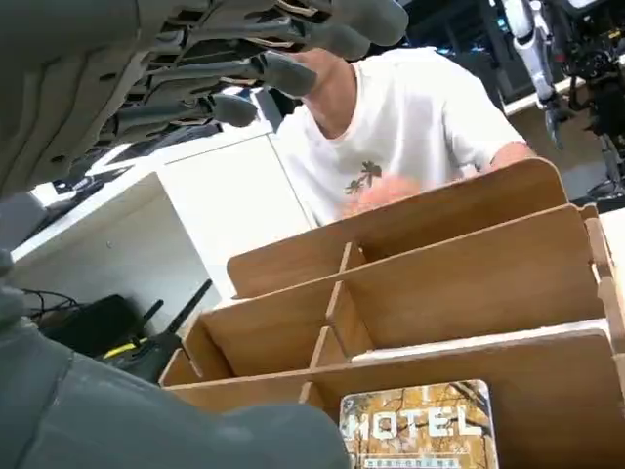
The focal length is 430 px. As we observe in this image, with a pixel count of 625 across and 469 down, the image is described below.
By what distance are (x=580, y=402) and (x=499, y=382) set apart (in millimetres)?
22

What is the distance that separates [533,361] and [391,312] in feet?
0.248

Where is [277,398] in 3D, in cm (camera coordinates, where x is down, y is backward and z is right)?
(6.8, -17.4, -1.4)

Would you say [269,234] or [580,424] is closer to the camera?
[580,424]

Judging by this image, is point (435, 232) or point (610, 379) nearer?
point (610, 379)

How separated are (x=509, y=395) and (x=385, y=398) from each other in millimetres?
40

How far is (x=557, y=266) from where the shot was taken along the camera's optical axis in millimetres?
160

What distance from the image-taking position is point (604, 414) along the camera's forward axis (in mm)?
123

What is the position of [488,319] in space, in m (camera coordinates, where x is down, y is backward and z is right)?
(0.035, -0.179, 0.074)

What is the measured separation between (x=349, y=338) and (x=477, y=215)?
78mm

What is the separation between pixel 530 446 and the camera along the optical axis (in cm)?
13.7

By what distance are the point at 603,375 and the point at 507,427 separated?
34 mm

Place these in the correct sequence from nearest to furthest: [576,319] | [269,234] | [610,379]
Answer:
[610,379]
[576,319]
[269,234]

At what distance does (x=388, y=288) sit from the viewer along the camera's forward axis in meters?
0.192

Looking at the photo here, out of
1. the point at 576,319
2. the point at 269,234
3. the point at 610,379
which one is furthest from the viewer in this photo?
the point at 269,234

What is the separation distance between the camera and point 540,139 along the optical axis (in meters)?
2.265

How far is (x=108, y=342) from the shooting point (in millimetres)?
734

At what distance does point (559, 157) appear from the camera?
7.427 feet

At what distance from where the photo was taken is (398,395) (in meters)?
0.148

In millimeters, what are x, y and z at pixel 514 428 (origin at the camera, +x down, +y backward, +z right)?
(62, -137, 65)

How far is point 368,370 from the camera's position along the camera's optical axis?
0.497 feet

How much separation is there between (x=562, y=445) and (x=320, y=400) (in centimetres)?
8.2
